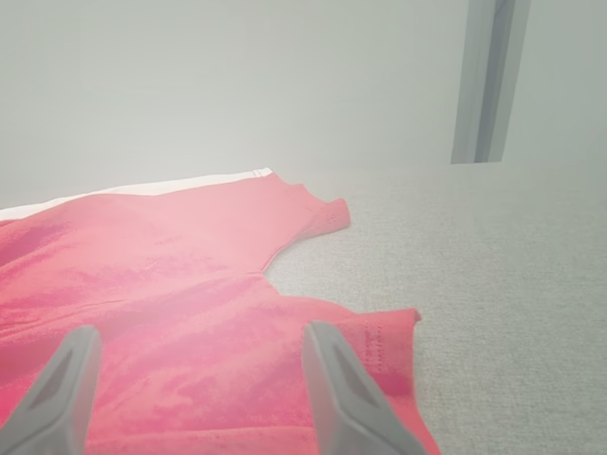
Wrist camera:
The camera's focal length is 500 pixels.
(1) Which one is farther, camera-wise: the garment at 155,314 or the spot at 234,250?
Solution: the spot at 234,250
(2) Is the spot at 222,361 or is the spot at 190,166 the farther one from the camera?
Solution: Looks like the spot at 190,166.
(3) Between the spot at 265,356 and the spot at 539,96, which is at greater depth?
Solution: The spot at 539,96, it's more distant.
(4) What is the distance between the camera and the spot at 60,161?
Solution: Its depth is about 76.8 cm.
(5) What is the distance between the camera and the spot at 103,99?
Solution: Close to 72.6 cm.
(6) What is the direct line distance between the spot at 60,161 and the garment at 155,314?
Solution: 62.0 cm or so.
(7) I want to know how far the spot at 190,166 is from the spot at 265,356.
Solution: Somewhere around 59.7 cm.
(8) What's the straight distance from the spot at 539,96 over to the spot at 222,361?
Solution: Around 64.2 cm, point to point.
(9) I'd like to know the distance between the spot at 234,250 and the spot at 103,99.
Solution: Around 52.2 cm.
